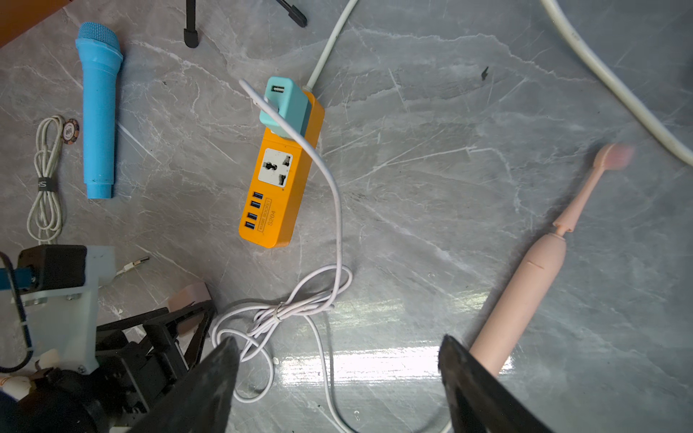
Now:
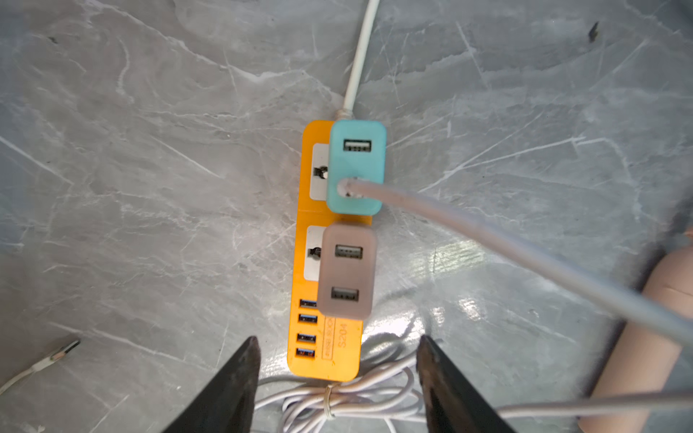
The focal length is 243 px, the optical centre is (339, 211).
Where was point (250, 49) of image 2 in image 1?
[263, 87]
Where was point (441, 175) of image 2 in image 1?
[371, 169]
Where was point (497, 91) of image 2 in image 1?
[413, 113]
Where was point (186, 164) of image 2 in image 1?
[220, 154]
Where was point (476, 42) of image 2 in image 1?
[401, 81]
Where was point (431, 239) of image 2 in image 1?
[361, 213]
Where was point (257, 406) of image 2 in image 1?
[238, 315]
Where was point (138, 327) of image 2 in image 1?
[180, 253]
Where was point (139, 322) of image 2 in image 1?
[181, 250]
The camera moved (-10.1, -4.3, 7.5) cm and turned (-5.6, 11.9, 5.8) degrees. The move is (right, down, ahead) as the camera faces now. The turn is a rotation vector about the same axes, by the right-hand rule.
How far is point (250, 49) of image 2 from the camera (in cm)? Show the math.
Same point in image 1: (263, 87)
Lens distortion: small, but non-square pixels can throw off triangulation
Estimated depth: about 18.7 cm
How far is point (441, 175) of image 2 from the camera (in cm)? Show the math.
Same point in image 1: (371, 169)
Lens distortion: small
With the camera's turn undone = (371, 169) rotated by (5.6, -11.9, -5.8) degrees = (315, 144)
Shift in x = 315 - 441 = -126 px
Pixels from centre = 315 - 339 = -24 px
Depth = (focal length * move right - pixels from centre * move ahead) / shift = (243 * (-10.1) - (-24) * 7.5) / (-126) = (-2454.3 - (-180)) / (-126) = -2274.3 / (-126) = 18.1 cm
